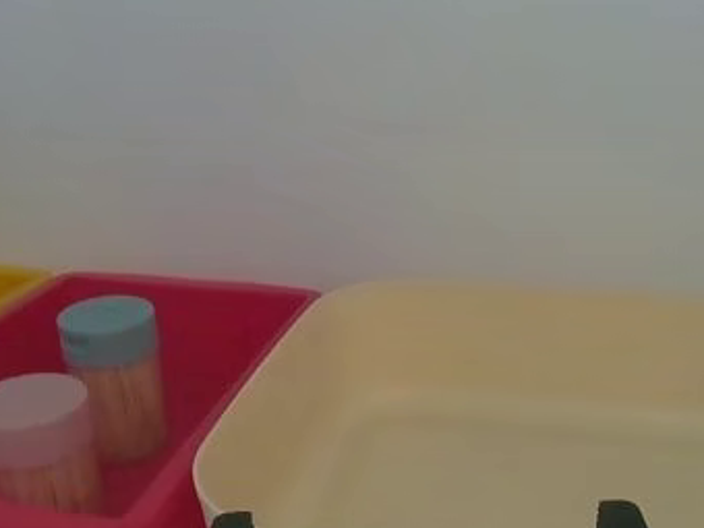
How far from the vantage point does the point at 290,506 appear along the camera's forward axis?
0.403m

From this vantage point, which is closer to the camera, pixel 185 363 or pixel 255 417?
pixel 255 417

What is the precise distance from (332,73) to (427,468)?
24.3 centimetres

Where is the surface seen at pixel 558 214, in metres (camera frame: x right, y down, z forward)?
(0.126, -0.030, 0.500)

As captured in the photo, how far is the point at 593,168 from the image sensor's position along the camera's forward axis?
0.486m

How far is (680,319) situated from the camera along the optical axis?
45.7cm

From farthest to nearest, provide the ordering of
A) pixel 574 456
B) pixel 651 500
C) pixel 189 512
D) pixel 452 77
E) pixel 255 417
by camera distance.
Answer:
pixel 452 77, pixel 574 456, pixel 651 500, pixel 255 417, pixel 189 512

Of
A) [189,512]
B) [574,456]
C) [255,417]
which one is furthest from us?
[574,456]

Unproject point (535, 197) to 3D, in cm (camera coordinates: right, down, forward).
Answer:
(11.2, -4.0, 50.0)

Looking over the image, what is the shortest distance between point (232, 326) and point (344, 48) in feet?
0.591

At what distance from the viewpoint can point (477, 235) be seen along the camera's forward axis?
517 mm

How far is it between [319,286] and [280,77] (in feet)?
0.450

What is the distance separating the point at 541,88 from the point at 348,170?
0.128 metres

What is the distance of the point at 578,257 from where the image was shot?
50.5 cm

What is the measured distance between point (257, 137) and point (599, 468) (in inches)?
11.47

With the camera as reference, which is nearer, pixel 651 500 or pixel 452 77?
pixel 651 500

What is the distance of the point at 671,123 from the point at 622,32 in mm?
58

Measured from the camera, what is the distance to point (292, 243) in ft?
1.811

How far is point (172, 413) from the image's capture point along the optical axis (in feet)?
1.624

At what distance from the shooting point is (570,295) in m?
0.471

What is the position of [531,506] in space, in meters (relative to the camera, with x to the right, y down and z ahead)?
(0.091, 0.123, 0.403)

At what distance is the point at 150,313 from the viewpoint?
43.3cm
